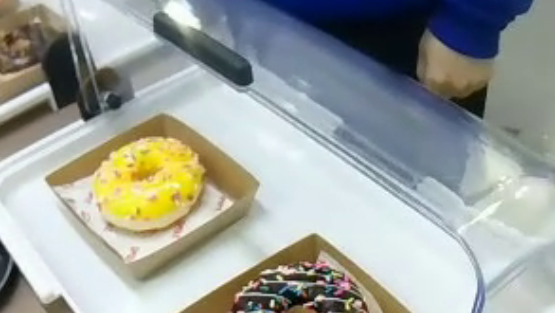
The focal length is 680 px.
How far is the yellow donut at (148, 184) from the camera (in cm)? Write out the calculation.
True size ≈ 9.0 cm
Edge pixels: (95, 184), (201, 184)
Size in the image = 201 − 95 = 106 px
Distance from the camera = focal length × true size / size in the image = 680 × 9.0 / 106 = 57.7 cm
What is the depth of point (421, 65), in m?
0.770
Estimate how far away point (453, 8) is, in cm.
69.0
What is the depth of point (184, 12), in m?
0.435
